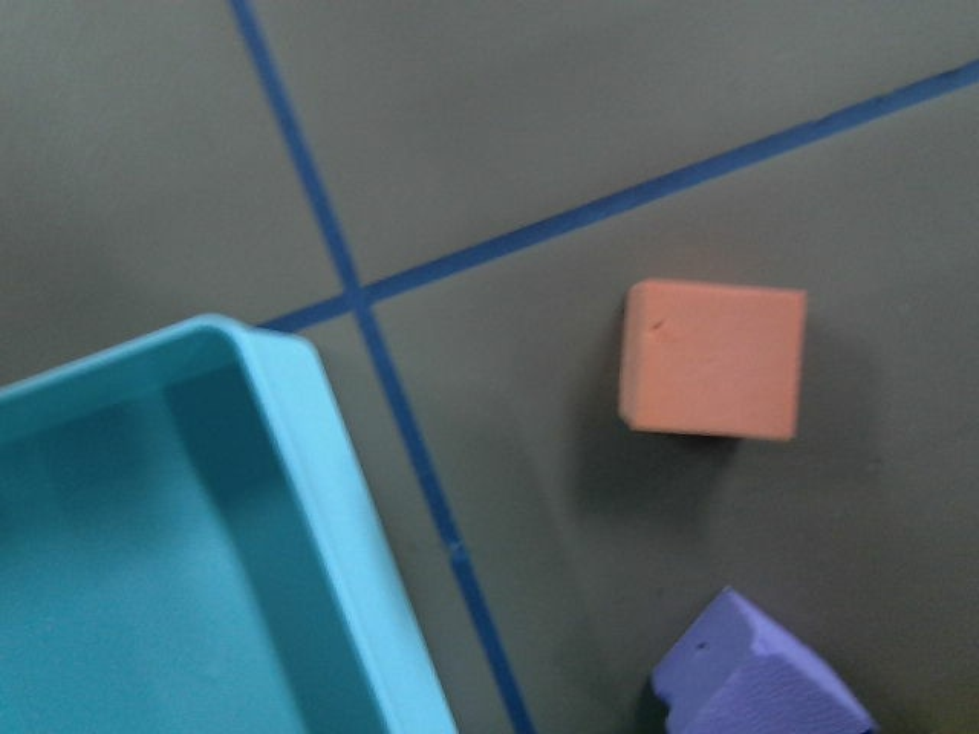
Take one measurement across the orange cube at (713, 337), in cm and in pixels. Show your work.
Real size ~ 6.0 cm
Edge pixels: (706, 433), (717, 284)
Apparent size = sqrt((717 - 706)**2 + (433 - 284)**2) = 149 px
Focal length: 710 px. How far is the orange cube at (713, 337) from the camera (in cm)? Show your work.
Distance = focal length * real size / apparent size = 710 * 6.0 / 149 = 28.6 cm
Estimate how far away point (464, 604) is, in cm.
36.1
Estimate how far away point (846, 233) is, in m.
0.335
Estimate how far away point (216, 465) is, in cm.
36.2
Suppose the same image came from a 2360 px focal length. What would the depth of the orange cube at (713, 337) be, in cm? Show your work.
Distance = focal length * real size / apparent size = 2360 * 6.0 / 149 = 95.0 cm
